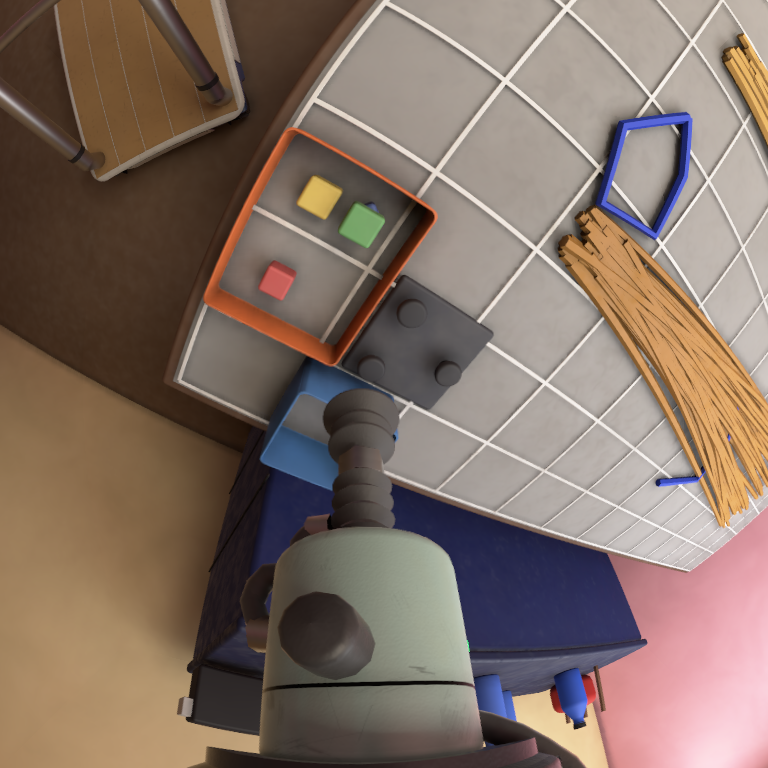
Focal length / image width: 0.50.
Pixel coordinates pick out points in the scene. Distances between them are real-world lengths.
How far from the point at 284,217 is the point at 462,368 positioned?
30.2 cm

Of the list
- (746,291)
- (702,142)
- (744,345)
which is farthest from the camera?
(744,345)

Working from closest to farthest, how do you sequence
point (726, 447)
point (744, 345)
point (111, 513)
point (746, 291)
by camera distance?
point (746, 291) < point (744, 345) < point (726, 447) < point (111, 513)

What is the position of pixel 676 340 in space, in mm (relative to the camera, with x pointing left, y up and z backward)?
(-474, 71, -493)

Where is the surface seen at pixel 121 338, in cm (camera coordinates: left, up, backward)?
(100.9, 17.5, -123.0)

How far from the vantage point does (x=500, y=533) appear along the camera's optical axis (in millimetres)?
1049

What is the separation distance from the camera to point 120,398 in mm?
1364

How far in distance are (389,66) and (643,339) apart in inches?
20.00

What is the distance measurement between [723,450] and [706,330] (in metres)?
0.405

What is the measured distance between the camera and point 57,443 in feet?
3.387

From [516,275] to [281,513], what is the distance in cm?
58.6

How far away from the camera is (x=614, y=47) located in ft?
0.896

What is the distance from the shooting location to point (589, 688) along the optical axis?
986 mm

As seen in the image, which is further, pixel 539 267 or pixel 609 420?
pixel 609 420

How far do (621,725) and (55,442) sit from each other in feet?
9.748

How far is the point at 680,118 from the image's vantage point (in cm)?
30.2

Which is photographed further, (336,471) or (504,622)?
(504,622)

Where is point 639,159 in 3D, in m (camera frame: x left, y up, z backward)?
(-0.329, 0.289, -0.357)

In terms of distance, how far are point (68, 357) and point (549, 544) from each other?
6.661 ft

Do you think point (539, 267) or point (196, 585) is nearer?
point (539, 267)

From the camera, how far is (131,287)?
1.123m

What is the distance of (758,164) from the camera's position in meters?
0.329

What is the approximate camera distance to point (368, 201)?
0.394m
